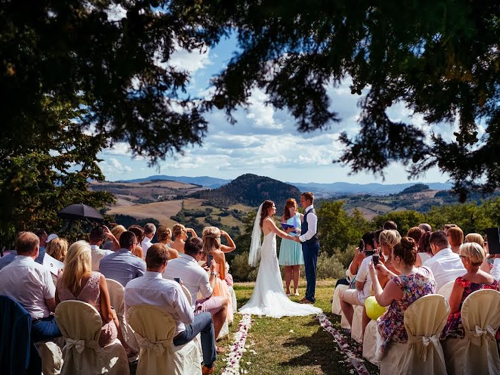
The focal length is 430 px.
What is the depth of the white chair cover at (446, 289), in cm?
531.2
